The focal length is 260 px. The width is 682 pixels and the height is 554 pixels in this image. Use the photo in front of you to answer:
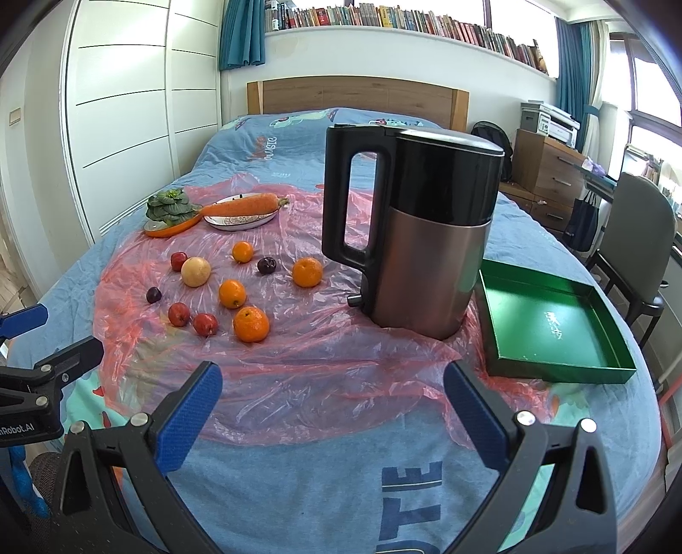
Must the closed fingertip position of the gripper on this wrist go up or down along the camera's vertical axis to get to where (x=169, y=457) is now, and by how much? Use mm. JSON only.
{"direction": "down", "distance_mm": 19}

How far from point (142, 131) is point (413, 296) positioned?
1473 mm

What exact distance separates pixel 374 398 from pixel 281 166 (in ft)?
3.178

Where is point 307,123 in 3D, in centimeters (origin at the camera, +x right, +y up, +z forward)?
(-12.8, 81.2, 113.0)

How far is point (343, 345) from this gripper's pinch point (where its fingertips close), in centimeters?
16.3

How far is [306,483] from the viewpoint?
17.7cm

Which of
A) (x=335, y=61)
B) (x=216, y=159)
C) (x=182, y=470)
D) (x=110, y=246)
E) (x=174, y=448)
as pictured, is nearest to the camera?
(x=174, y=448)

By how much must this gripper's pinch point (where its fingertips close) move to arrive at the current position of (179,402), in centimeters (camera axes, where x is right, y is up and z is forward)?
(-5.5, -0.4, -5.6)

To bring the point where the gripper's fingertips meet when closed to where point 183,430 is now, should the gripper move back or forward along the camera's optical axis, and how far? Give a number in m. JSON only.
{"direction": "back", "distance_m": 0.059}

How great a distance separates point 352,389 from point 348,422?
3.5cm

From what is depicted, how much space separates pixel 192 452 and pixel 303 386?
136 millimetres

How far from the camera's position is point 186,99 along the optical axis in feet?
3.791

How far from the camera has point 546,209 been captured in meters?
1.308

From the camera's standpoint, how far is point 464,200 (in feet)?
0.675

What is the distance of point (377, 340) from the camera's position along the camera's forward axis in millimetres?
293

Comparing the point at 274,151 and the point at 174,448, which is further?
the point at 274,151

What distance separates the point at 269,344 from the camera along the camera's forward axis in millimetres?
293

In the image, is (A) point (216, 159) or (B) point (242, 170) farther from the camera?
(A) point (216, 159)

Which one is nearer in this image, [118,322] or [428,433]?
[428,433]

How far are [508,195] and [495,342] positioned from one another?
1594mm

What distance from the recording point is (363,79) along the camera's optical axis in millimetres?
1342

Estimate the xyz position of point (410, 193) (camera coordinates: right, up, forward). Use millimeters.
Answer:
(72, 86, 225)

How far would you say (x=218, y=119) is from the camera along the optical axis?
1.585 m

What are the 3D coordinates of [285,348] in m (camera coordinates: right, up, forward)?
(-0.053, -0.070, 0.286)

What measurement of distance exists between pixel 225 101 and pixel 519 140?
2248 mm

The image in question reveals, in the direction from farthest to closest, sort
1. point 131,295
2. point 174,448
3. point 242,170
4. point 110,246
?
1. point 242,170
2. point 110,246
3. point 131,295
4. point 174,448

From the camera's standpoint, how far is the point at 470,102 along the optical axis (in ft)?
4.342
